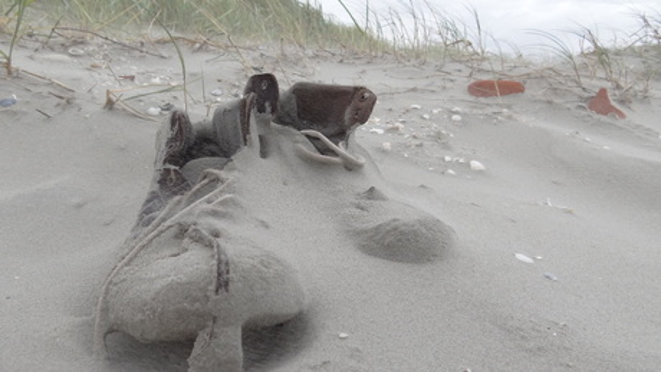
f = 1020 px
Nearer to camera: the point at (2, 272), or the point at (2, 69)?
Comparing the point at (2, 272) and the point at (2, 69), the smaller distance from the camera belongs to the point at (2, 272).
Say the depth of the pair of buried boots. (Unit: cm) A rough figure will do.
The distance between the lens and the pair of buried boots is 95 cm.
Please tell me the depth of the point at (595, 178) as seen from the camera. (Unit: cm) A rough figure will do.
The depth at the point at (595, 178) is 128 cm.
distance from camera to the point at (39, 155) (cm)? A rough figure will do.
The distance between the lens and the point at (39, 155) is 110 cm.
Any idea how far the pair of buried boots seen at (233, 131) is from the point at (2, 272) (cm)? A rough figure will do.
The distance of the pair of buried boots seen at (233, 131) from the point at (2, 272) is about 24 cm.
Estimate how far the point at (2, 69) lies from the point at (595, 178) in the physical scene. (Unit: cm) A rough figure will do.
The Euclidean distance from the point at (595, 178) to the point at (2, 69) measures 75 cm.
